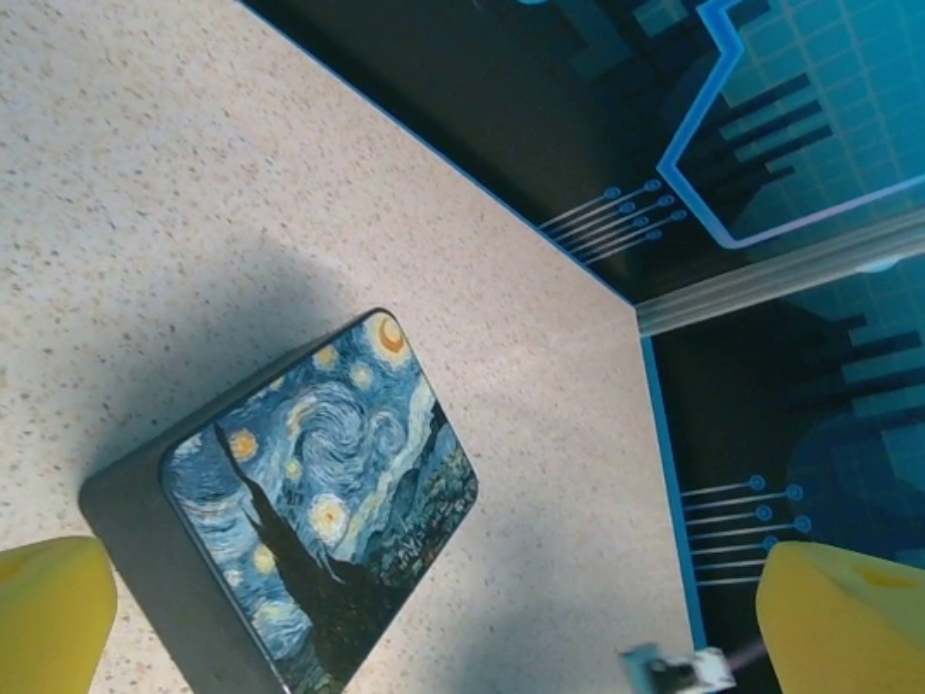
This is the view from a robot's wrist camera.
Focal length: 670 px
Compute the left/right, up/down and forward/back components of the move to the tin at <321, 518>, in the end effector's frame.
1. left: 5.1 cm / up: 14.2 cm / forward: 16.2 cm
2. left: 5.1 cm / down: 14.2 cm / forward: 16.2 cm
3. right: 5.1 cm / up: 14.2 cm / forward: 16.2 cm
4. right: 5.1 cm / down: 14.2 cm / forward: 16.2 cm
2.
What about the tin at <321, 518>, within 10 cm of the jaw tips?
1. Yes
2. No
2.
